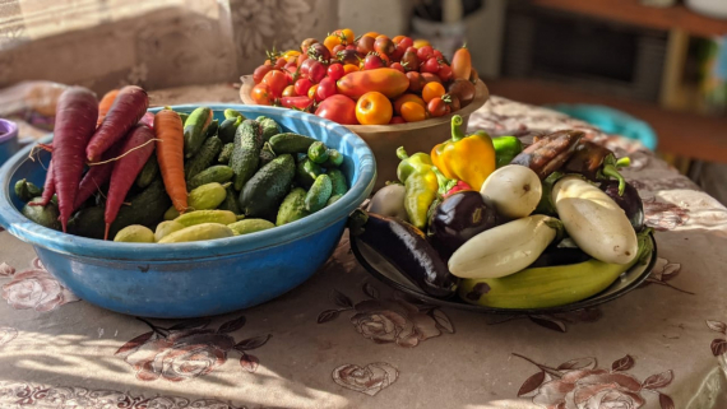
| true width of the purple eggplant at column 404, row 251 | 0.05 m |
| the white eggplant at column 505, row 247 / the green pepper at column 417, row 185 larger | the white eggplant |
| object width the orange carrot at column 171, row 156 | 0.03 m |
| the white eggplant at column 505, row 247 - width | 0.05 m |
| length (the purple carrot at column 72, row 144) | 0.17 m |
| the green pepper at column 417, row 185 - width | 0.04 m |
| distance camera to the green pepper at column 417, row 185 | 1.37 m |
